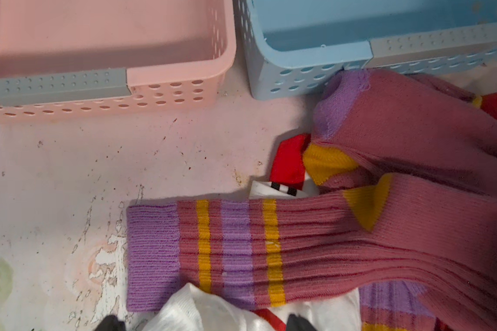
- move needed by the fingertips to reach the pink basket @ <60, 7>, gripper frame
Reply in plain English.
- 0.134 m left, 0.078 m up and 0.234 m forward in the gripper frame.
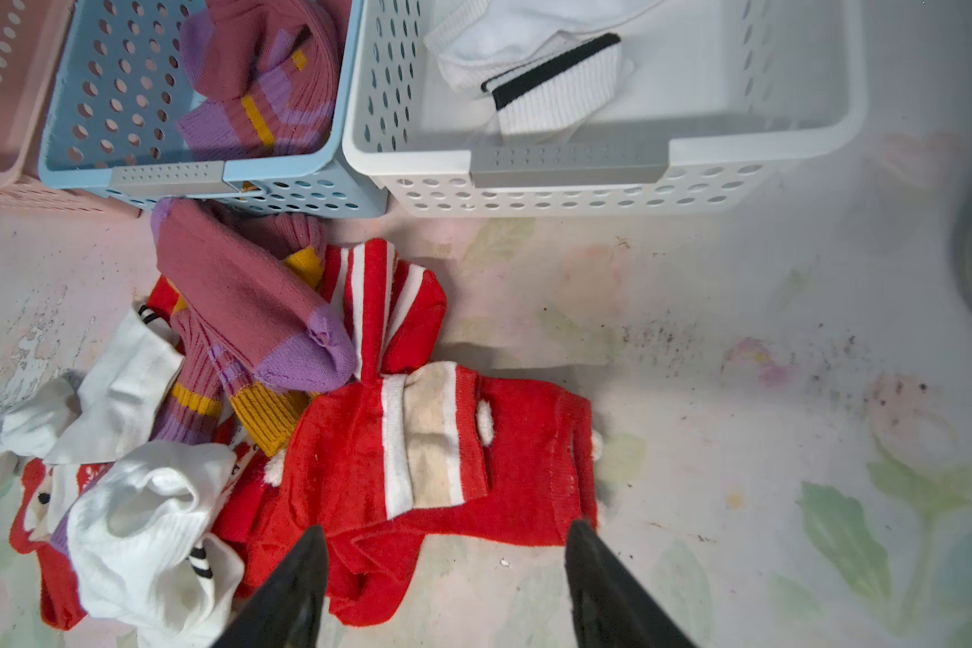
- move needed by the fingertips to reach the white basket @ <742, 98>, gripper frame
Reply in plain English.
- 0.173 m right, 0.097 m up and 0.186 m forward in the gripper frame.
